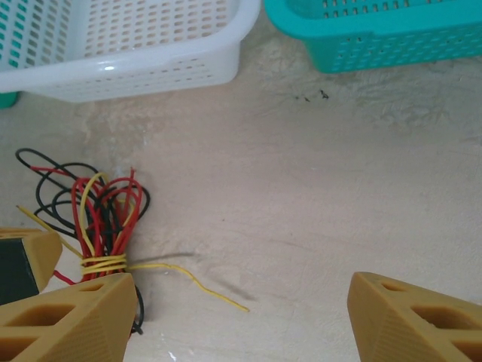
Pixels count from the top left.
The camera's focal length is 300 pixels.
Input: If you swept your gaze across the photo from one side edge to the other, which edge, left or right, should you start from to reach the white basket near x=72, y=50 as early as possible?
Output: left
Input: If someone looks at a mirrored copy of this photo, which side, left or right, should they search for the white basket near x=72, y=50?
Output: right
